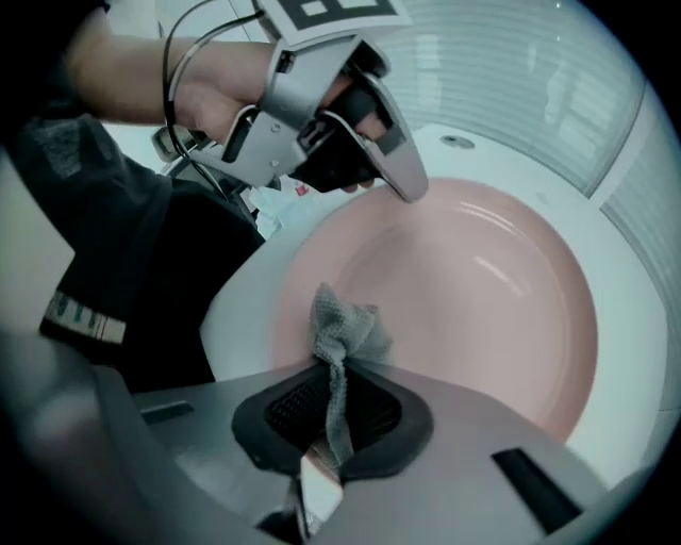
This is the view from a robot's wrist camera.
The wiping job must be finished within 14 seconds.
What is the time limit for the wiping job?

The time limit is 14 seconds.

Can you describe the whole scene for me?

A gripper at the bottom of the view holds a piece of textured grey cloth over a large round pink dish or basin on a white surface. At the top left, a person's arm reaches in with another metal gripper device on the hand. Pale, glossy panels curve around the background.

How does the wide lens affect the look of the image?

It looks curved, with dark corners.

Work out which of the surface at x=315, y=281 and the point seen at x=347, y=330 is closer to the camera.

the point seen at x=347, y=330

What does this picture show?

It shows a gripper holding a grey cloth above a round pink dish or basin, with a person's hand in a second gripper nearby.

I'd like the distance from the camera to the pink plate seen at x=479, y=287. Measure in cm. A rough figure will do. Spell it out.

eleven centimetres

